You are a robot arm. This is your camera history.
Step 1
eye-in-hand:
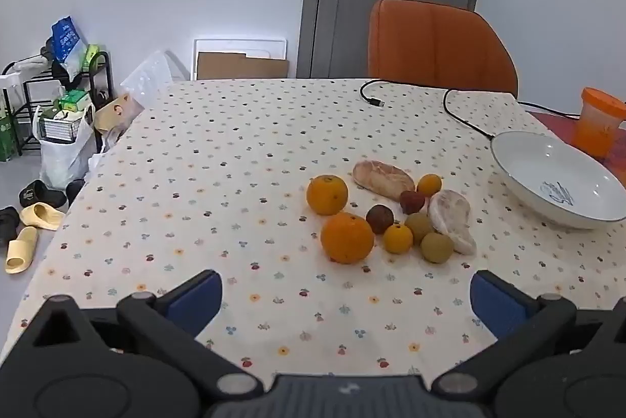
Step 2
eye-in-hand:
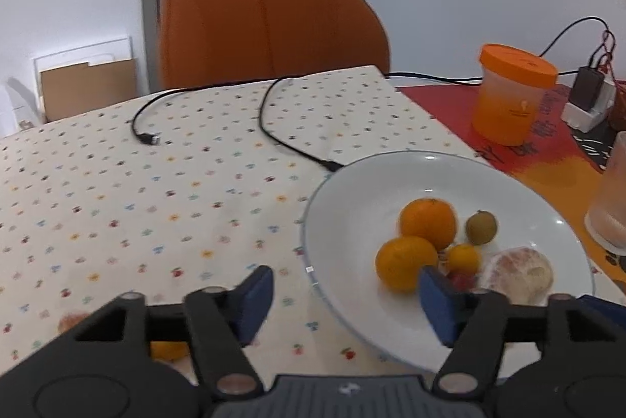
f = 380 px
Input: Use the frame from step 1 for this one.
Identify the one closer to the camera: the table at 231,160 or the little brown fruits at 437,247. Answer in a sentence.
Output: The little brown fruits are nearer the lens.
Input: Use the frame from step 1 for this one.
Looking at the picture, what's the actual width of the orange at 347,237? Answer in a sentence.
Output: I'd say 4.3cm.
